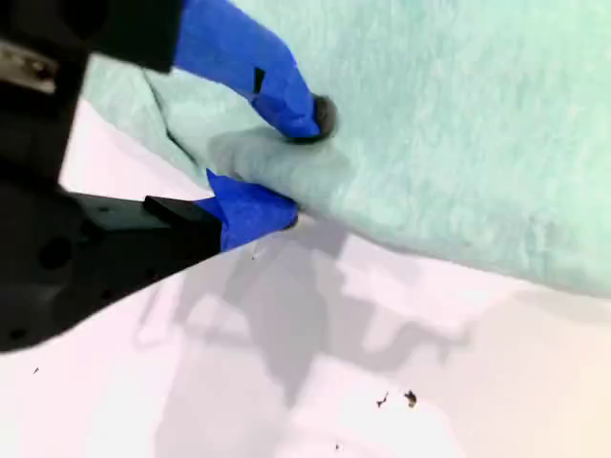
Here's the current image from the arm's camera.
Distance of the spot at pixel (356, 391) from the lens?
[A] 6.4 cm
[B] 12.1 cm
A
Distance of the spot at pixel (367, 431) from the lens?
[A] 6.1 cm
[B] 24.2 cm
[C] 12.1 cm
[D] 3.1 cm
A
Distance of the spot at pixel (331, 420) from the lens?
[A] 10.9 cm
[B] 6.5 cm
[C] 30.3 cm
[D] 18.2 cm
B
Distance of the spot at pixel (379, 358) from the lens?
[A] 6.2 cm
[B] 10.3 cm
A
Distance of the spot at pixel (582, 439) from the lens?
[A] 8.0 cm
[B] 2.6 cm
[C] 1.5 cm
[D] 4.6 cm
D
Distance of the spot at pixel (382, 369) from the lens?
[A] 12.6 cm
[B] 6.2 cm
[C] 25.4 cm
B
